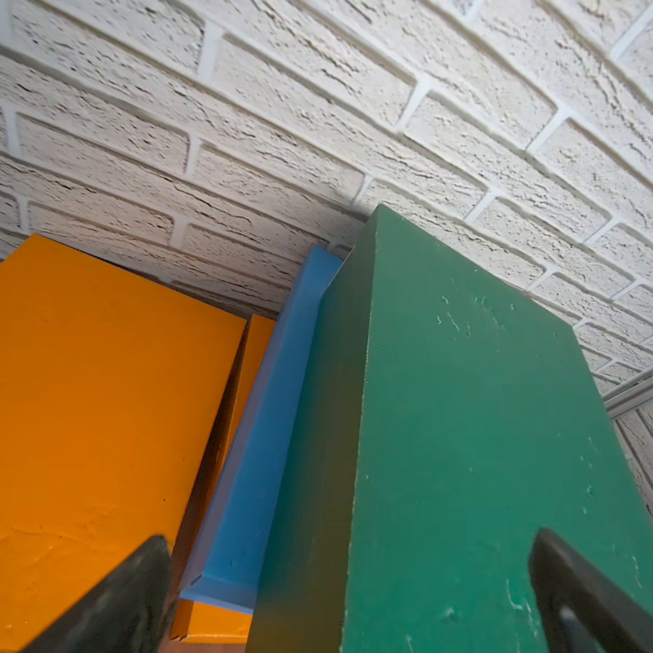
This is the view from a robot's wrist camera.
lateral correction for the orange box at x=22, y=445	left
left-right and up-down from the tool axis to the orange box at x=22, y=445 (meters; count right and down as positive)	(-0.276, 0.125)
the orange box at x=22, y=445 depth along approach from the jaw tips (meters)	0.171
